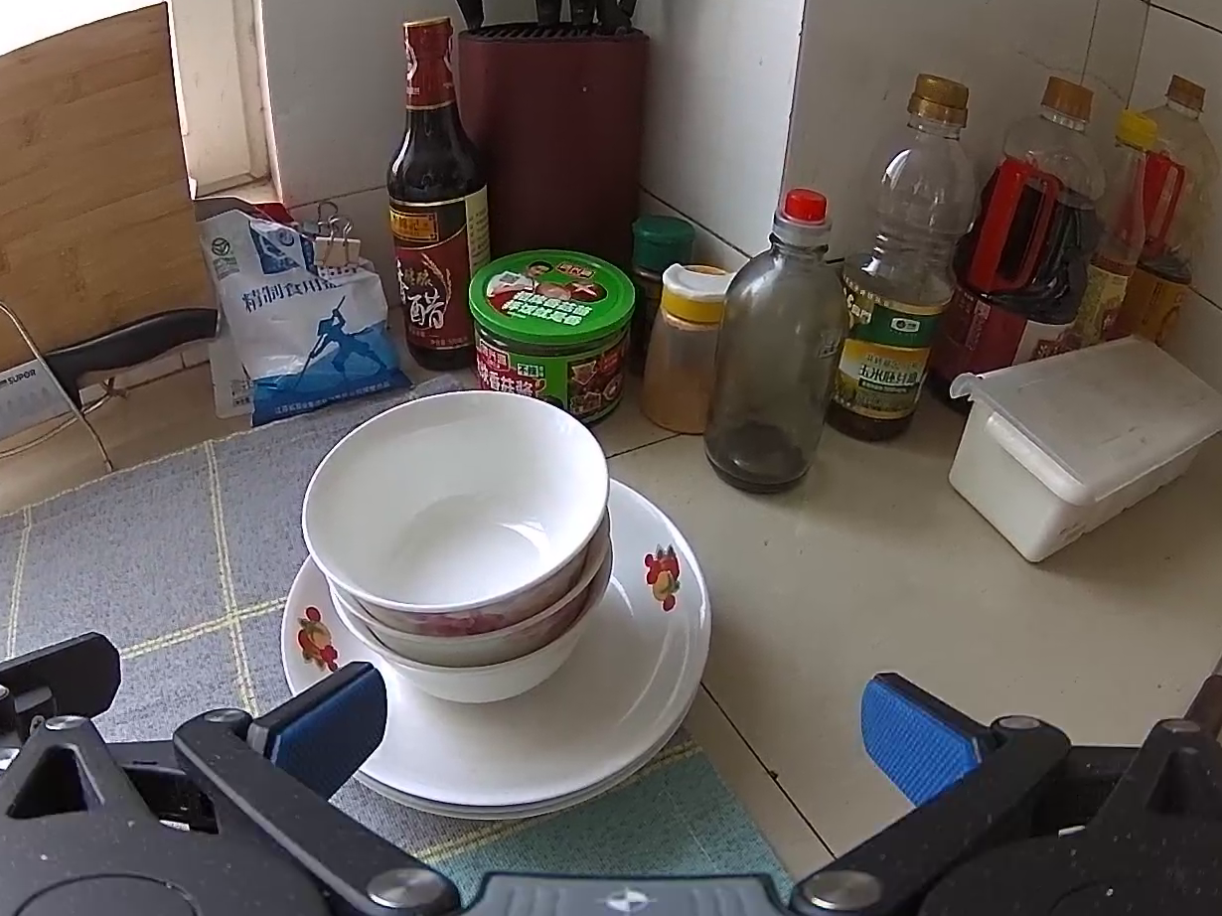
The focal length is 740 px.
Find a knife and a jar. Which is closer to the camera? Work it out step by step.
Knife: at (118, 348), depth ≈ 40.0 cm
Jar: at (682, 357), depth ≈ 44.5 cm
Compare the depths: 40.0 < 44.5
Closer: knife
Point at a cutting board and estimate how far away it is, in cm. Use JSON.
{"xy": [31, 182], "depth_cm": 33.8}
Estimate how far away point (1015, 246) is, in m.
0.426
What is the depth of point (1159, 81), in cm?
46.6
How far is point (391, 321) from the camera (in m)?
0.538
